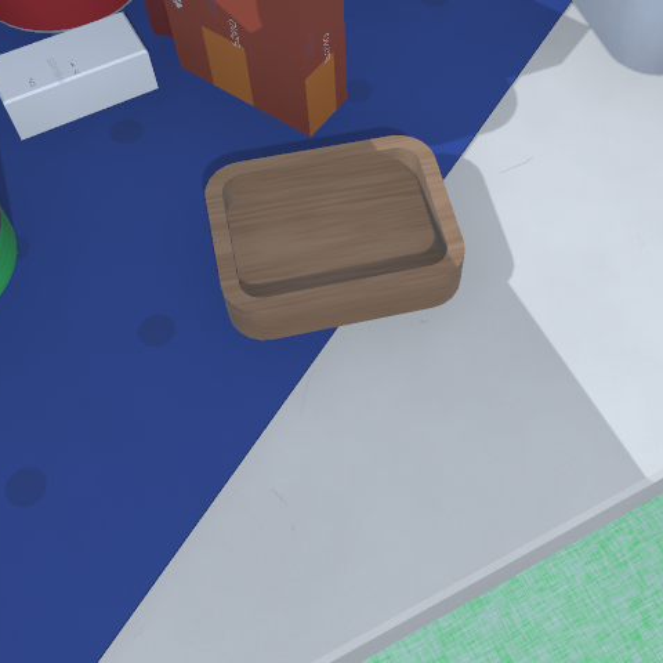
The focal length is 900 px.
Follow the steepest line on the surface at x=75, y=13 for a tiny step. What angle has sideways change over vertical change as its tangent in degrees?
0 degrees
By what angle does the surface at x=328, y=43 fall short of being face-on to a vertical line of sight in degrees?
90 degrees
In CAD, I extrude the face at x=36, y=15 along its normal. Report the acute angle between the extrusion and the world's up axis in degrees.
90 degrees
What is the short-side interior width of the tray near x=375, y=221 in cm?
4.8 cm
